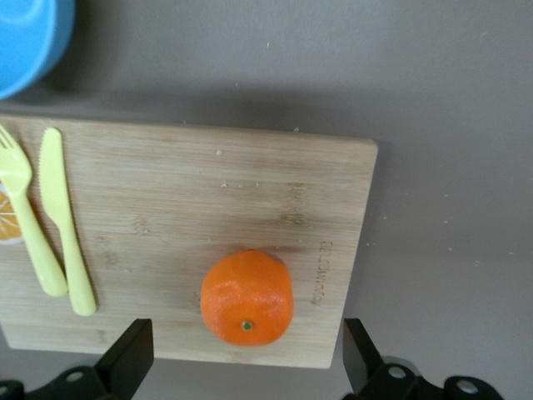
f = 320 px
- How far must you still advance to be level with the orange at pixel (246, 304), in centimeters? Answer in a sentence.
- The remaining forward travel before the fingers are even with the orange at pixel (246, 304) is 6.1 centimeters.
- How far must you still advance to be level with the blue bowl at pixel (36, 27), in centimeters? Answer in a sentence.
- The remaining forward travel before the fingers are even with the blue bowl at pixel (36, 27) is 4.8 centimeters.
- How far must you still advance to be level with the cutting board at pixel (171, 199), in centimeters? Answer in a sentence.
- The remaining forward travel before the fingers are even with the cutting board at pixel (171, 199) is 9.4 centimeters.
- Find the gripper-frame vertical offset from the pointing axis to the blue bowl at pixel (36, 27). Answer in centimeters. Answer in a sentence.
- For the arm to point straight at the blue bowl at pixel (36, 27), its up/down shift in gripper coordinates is 16.7 centimeters up.
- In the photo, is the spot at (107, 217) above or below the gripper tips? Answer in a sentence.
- In the photo, the spot at (107, 217) is above the gripper tips.
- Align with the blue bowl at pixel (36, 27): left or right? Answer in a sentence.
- To center on the blue bowl at pixel (36, 27), the arm must translate left.
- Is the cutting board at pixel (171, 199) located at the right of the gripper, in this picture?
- No.
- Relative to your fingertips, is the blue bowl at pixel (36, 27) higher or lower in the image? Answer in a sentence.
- In the image, the blue bowl at pixel (36, 27) appears higher than the fingertips.
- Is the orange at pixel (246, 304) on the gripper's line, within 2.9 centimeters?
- Yes.
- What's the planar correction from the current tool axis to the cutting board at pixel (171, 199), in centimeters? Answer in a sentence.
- To center the cutting board at pixel (171, 199) on the tool axis, the gripper moves 6.7 centimeters left and 5.7 centimeters up.
